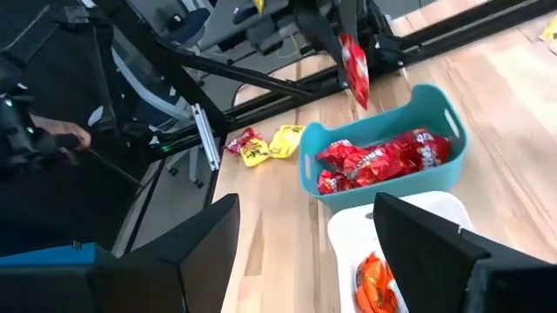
Prompt: Going to the red candy packet located at (354,59) and then back again, does the gripper move rightward first, in the camera's view?
(A) no
(B) yes
Response: B

Prompt: Scanning the image from right to left, would you reach the red candy packet located at (354,59) before or after the gripper?
(A) after
(B) before
Response: B

